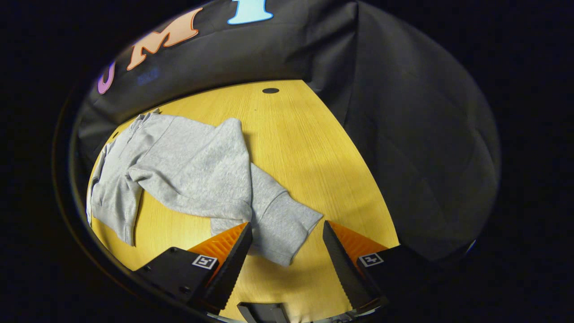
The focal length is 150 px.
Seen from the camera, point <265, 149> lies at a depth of 244 mm.
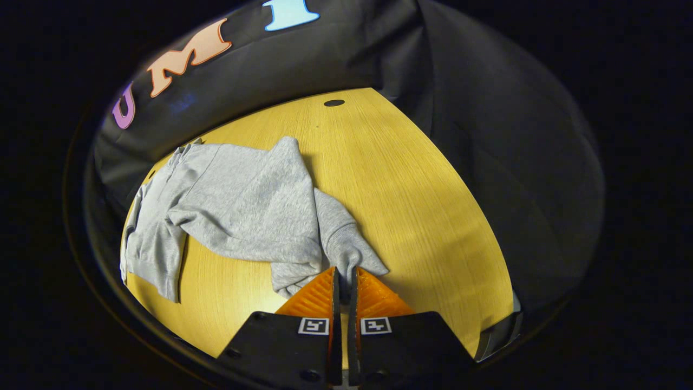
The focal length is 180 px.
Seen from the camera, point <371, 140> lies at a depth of 269 mm.
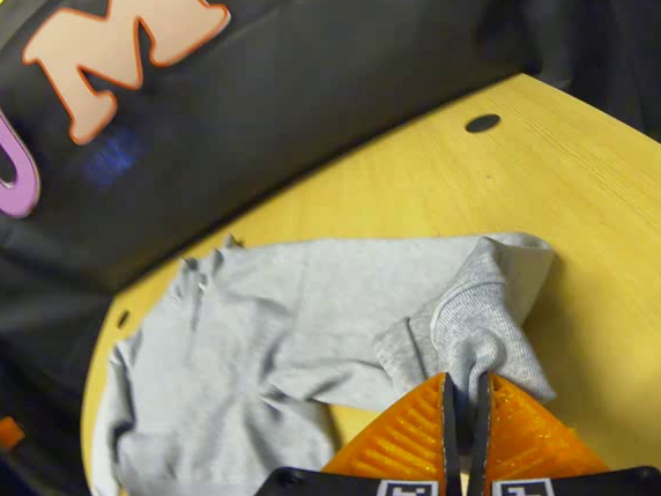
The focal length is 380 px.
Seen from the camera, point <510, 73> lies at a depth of 537 mm.
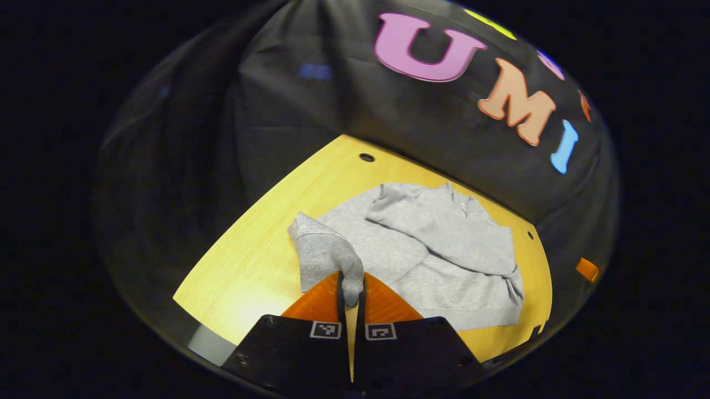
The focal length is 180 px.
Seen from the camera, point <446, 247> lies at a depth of 327 mm.
